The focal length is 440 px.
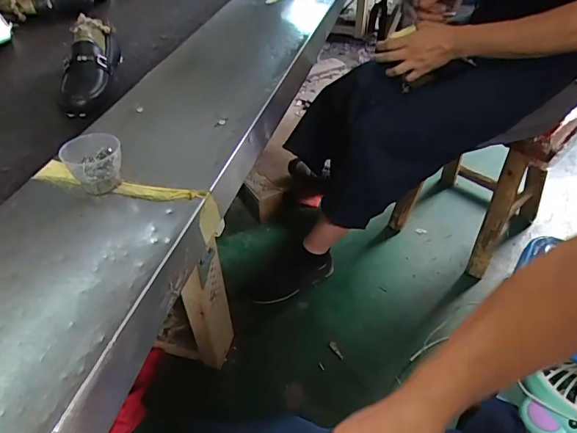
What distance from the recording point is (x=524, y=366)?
0.372 m

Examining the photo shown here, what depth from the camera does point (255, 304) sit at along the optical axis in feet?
3.966

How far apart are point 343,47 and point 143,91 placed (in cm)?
184.2

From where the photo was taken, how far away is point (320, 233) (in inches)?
44.59

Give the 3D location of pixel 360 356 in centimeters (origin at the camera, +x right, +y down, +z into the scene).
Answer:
(18.1, 35.3, 111.6)

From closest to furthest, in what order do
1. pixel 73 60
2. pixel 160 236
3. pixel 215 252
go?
pixel 160 236
pixel 73 60
pixel 215 252

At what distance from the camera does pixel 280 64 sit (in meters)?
0.749

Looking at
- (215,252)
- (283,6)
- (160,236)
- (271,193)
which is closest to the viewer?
(160,236)

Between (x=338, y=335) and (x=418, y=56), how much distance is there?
695mm

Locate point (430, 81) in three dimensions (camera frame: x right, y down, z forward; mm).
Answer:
(313, -297, 975)

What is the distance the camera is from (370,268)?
1308mm

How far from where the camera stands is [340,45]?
90.30 inches

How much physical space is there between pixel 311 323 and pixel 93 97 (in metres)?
0.761

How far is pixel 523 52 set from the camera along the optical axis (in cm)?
87.0

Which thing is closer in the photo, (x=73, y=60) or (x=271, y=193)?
(x=73, y=60)

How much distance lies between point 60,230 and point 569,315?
500 millimetres

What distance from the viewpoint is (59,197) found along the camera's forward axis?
0.514 m

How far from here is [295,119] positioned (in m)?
1.697

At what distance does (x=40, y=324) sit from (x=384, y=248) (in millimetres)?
1106

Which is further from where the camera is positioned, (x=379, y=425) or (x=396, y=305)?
(x=396, y=305)

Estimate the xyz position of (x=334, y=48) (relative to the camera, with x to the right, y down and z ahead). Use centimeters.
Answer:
(23.8, -87.5, 229.8)

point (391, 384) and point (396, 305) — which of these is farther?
point (396, 305)

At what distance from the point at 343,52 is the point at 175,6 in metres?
1.416
